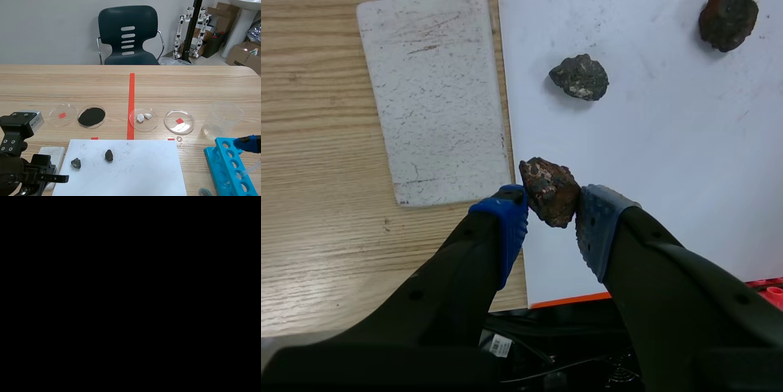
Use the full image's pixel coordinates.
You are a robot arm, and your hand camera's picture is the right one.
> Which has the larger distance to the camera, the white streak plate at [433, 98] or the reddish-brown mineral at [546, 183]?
Farther: the white streak plate
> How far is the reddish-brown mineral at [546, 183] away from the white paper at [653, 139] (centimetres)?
It comes to 8.7 cm.
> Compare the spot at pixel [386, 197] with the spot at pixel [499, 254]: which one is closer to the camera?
Closer: the spot at pixel [499, 254]
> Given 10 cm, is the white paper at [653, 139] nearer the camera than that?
No
